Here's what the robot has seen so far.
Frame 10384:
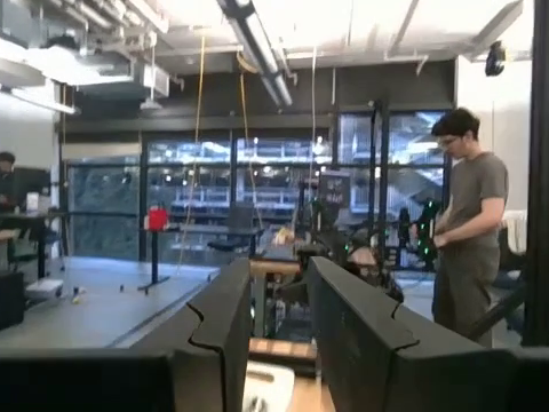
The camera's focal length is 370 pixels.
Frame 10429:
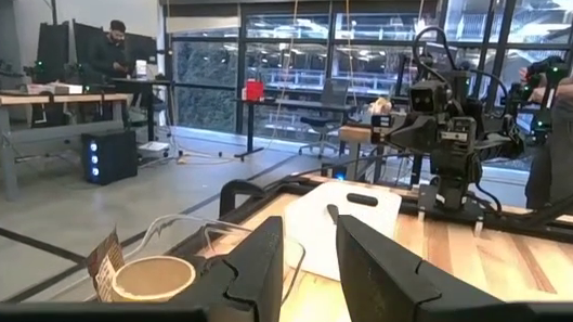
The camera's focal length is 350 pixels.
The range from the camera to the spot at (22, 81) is 319 cm.
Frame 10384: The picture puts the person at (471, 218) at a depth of 195 cm.
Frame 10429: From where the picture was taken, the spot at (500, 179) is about 367 cm away.
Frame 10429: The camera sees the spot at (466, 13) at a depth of 390 cm.
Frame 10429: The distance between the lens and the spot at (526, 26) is 396 cm.
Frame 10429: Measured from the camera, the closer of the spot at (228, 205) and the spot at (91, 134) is the spot at (228, 205).
